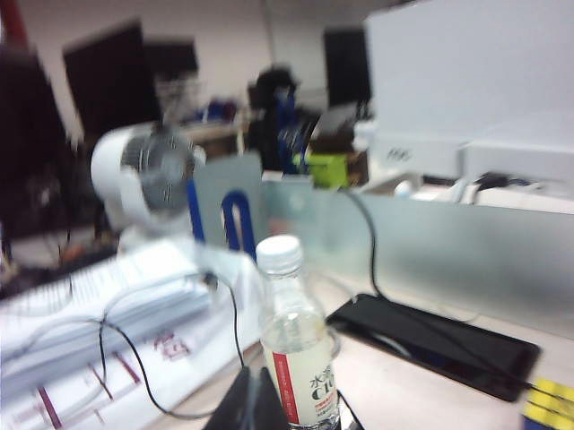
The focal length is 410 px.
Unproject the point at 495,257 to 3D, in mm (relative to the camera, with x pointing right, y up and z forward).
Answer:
(274, -59, 553)

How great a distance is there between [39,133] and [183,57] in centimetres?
316.6

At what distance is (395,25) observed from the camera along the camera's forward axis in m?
0.768

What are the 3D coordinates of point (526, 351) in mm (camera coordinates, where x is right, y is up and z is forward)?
(278, -164, 488)

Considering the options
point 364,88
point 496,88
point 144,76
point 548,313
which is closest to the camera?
point 548,313

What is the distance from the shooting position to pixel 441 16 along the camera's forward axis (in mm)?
686

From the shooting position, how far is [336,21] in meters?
5.609

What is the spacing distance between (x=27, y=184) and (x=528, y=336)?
1081 millimetres

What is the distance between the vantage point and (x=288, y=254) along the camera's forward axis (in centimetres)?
34.7

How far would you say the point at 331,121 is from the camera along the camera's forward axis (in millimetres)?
5404

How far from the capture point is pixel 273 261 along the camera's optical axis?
0.347 metres

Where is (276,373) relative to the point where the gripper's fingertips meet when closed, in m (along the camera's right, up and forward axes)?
(-0.005, -0.110, 0.282)

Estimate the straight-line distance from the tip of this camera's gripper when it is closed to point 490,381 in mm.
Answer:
447

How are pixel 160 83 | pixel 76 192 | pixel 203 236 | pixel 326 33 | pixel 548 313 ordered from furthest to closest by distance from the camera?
pixel 326 33 → pixel 160 83 → pixel 76 192 → pixel 203 236 → pixel 548 313

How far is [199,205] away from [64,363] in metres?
0.312

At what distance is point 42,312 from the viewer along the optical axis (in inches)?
22.83

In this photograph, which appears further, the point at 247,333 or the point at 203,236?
the point at 203,236

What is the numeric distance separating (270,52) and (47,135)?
13.663 feet

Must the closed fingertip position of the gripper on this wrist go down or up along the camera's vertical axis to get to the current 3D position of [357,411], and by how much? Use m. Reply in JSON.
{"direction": "down", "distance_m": 0.176}

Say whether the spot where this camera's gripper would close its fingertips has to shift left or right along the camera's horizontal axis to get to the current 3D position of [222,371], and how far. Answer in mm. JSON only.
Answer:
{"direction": "left", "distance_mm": 74}

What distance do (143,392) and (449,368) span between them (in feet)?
1.162

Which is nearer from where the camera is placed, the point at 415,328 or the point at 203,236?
the point at 415,328

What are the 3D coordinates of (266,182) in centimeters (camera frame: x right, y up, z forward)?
(-5.0, 6.2, 80.6)

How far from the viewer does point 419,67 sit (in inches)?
29.60

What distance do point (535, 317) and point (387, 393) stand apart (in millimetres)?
240

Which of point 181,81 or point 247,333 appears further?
point 181,81

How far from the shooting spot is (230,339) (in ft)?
1.731
